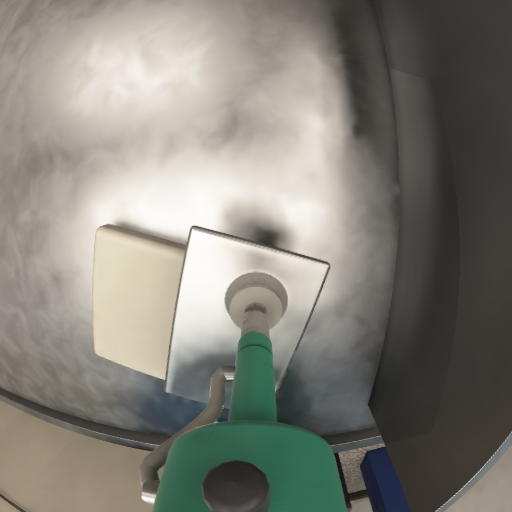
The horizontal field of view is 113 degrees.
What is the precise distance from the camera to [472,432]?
0.12 metres

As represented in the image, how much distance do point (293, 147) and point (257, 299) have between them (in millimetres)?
164

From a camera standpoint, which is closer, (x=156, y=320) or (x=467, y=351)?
(x=467, y=351)

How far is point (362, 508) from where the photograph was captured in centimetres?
170.3

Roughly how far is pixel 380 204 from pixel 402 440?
0.920ft

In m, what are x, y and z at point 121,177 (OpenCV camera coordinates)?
(-0.150, -0.087, 0.253)

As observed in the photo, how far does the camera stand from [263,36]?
0.21 m

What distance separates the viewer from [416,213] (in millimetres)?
223

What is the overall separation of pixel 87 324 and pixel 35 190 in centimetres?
20.2

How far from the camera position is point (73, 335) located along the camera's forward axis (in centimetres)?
31.3

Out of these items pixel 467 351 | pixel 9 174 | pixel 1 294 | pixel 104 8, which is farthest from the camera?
pixel 1 294

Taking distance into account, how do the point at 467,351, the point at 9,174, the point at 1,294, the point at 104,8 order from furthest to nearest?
the point at 1,294 → the point at 9,174 → the point at 104,8 → the point at 467,351

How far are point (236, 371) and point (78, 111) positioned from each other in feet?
1.09

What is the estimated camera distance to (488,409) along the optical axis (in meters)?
0.11

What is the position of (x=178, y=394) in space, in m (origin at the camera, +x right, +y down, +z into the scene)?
(-0.071, 0.128, 0.209)

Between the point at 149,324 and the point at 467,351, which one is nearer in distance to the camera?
the point at 467,351

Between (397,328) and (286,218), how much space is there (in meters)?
0.18

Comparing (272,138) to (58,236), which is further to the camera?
(58,236)

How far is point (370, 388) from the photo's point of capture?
1.085 feet

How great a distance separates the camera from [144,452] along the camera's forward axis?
3.360 ft

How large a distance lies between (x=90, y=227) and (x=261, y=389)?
284 millimetres

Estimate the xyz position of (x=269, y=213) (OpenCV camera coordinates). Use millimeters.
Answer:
(14, -44, 264)

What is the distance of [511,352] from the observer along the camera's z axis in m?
0.10
